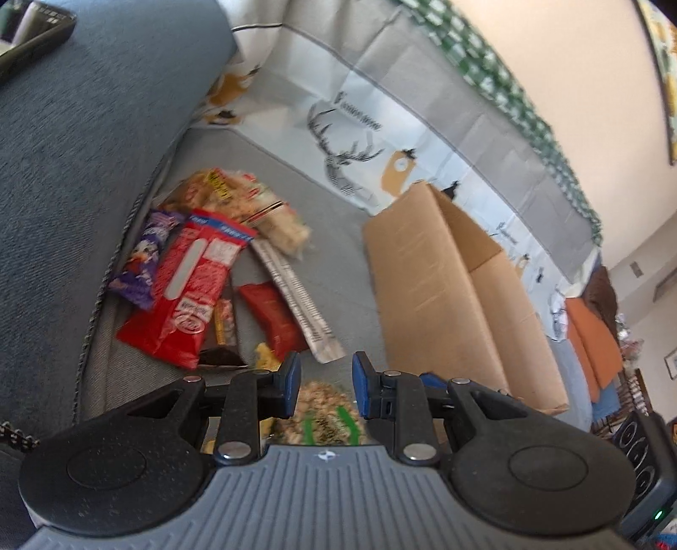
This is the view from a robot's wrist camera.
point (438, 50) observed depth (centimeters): 49.3
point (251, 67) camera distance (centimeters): 38.6
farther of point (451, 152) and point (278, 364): point (451, 152)
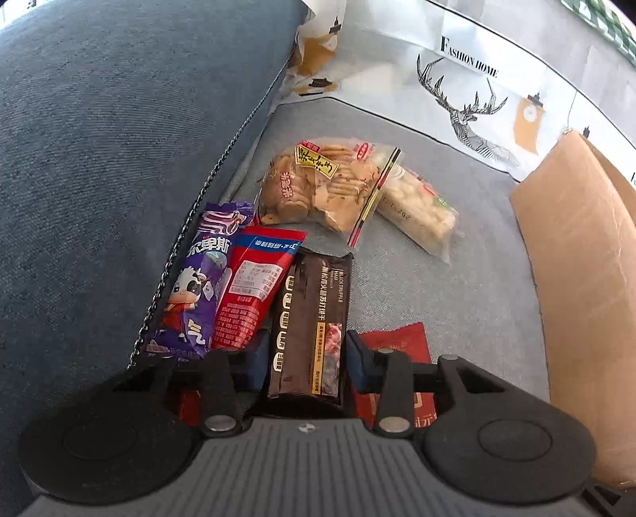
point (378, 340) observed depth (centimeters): 17.3
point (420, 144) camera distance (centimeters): 30.7
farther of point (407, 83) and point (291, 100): point (407, 83)
